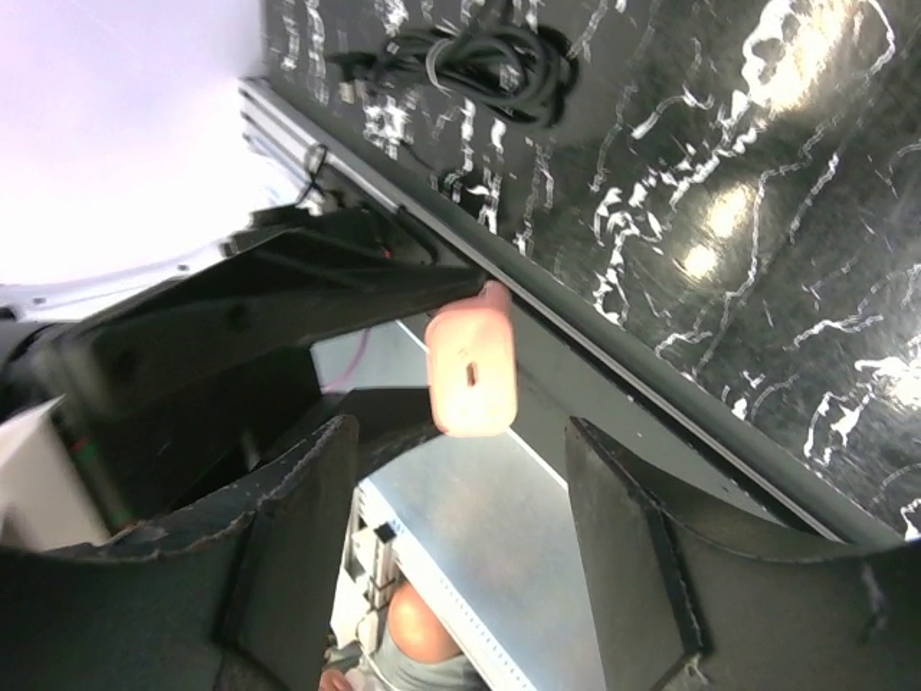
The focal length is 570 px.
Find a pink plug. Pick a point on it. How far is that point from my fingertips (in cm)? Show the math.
Where the fingertips would meet: at (459, 425), depth ≈ 14.9 cm
Pink plug: at (468, 337), depth ≈ 17.8 cm
Forward = object depth - fingertip depth = 17.8 - 14.9 = 2.9 cm
Right of the fingertips ≈ 0.2 cm
Down from the fingertips ≈ -2.4 cm
Straight-line distance = √(forward² + right² + down²) = √(2.9² + 0.2² + (-2.4)²) = 3.8 cm
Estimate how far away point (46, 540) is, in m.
0.143
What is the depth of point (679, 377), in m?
0.367
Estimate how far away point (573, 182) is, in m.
0.375
